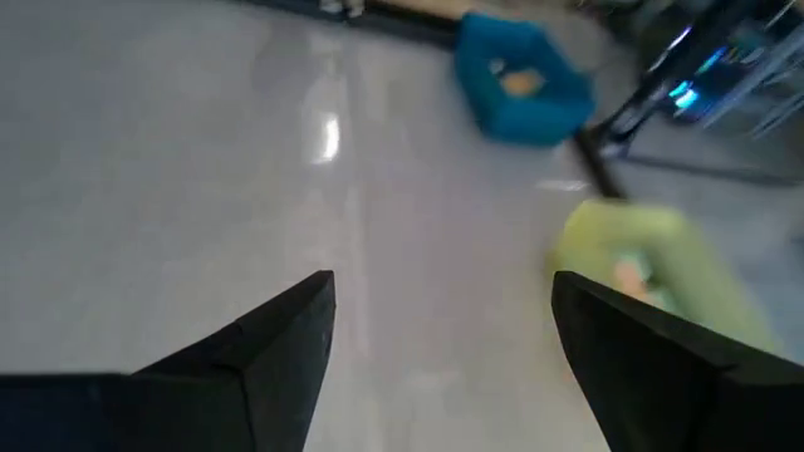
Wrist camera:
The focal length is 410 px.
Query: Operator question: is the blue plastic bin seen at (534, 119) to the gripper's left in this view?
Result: no
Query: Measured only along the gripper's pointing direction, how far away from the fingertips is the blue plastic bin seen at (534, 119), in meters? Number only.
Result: 0.375
